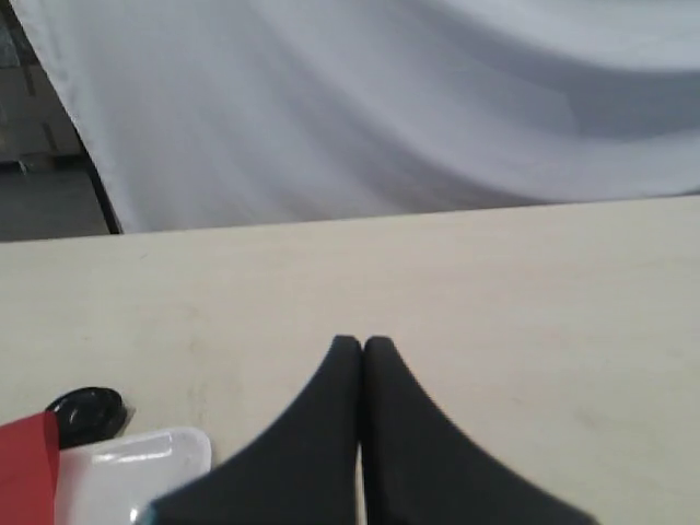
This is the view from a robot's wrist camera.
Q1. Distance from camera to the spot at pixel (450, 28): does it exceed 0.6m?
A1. yes

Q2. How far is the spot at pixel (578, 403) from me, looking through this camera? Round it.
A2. roughly 0.38m

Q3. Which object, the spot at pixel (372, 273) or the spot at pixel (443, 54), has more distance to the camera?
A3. the spot at pixel (443, 54)

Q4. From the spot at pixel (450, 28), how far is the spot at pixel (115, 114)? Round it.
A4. roughly 0.71m

